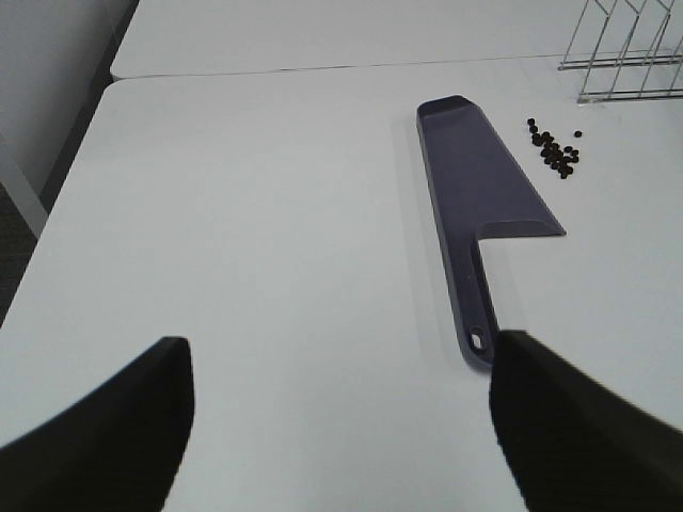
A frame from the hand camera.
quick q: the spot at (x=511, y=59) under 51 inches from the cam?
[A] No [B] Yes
B
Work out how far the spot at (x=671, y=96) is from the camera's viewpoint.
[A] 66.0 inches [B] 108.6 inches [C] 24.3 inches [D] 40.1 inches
C
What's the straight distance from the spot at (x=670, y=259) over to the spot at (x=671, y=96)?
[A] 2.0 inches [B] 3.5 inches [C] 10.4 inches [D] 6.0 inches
C
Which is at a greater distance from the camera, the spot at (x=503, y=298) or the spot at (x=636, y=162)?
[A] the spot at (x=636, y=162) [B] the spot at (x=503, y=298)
A
